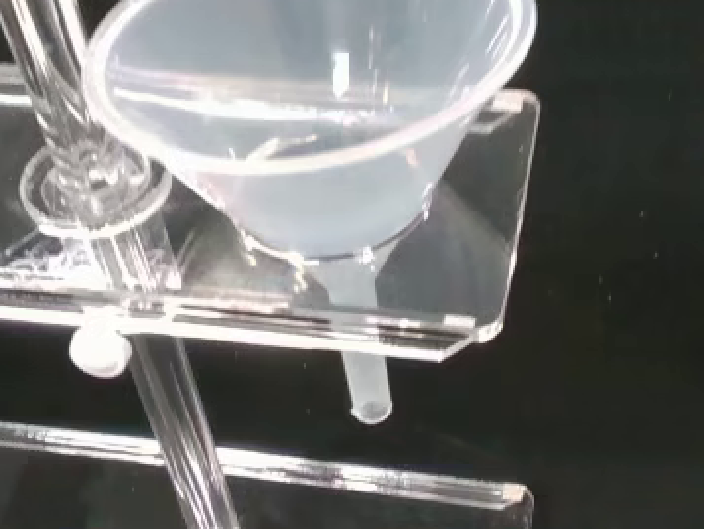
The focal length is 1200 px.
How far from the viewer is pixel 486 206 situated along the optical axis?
0.246 metres

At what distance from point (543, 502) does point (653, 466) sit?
0.040m

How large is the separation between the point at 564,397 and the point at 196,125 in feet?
0.752

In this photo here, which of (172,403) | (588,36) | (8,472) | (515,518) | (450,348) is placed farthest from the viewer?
(588,36)

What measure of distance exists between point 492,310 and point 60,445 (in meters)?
0.261

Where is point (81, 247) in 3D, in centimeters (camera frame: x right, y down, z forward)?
(-5.6, -0.3, 24.8)

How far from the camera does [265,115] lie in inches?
10.29

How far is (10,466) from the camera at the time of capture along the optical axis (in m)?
0.438

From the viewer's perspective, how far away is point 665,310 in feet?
1.520

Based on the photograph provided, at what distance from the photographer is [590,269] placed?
48.1cm

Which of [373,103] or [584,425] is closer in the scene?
[373,103]

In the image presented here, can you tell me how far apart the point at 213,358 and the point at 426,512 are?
11.0cm

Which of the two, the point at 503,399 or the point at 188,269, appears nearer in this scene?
the point at 188,269

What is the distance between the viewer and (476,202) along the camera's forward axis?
9.74 inches

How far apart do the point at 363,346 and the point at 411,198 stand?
3.0 centimetres

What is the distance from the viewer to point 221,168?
8.27 inches

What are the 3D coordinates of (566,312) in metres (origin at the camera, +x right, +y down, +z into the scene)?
(0.083, 0.019, 0.467)

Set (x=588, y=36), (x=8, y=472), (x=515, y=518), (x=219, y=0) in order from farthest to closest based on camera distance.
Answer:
(x=588, y=36), (x=8, y=472), (x=515, y=518), (x=219, y=0)

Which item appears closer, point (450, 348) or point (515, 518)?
point (450, 348)

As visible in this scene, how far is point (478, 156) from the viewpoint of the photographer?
25.7 centimetres

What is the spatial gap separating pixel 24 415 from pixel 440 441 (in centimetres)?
15.9

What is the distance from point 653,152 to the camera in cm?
52.6

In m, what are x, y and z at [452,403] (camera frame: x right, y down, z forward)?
(0.037, 0.051, 0.441)
